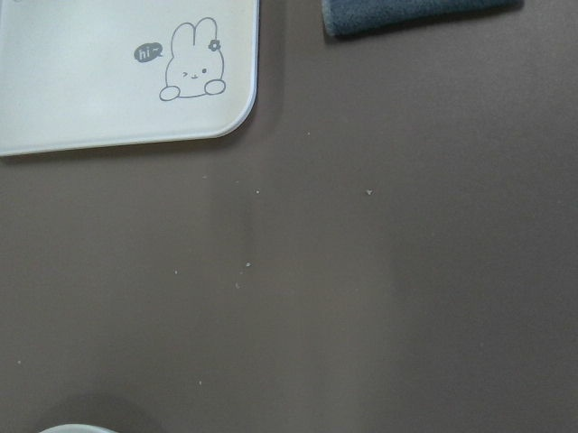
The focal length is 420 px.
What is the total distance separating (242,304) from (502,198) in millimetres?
183

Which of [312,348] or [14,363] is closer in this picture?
[312,348]

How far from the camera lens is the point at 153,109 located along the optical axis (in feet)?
1.10

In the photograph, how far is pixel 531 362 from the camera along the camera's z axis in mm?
231

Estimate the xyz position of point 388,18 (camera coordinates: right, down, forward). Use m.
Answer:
(0.064, -0.126, 0.267)

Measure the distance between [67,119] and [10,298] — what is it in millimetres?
175

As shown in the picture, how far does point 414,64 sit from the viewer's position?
26.7cm

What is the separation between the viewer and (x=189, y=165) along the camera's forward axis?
1.064 feet

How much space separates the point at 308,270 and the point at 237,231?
6.1 cm

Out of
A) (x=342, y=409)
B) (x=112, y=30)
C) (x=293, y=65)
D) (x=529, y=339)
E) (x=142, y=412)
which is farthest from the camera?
(x=112, y=30)

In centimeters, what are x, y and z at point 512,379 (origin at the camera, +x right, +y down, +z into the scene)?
(12.5, 9.3, 23.3)

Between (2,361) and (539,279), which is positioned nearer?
(539,279)

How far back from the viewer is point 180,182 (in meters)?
0.33

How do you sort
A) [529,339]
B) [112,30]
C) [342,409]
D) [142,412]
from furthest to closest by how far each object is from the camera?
[112,30] → [142,412] → [342,409] → [529,339]

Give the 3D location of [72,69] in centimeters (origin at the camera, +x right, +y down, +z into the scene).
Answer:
(-19.5, -13.1, 37.4)

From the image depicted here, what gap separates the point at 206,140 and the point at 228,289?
0.12 metres

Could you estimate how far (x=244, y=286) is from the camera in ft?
0.98

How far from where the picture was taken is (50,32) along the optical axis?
0.39m

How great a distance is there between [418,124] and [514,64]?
63mm

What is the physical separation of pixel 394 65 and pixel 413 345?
0.18m

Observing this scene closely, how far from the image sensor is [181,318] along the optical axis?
31.6 cm

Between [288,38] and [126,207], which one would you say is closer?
[288,38]

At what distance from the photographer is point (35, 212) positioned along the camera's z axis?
382 mm
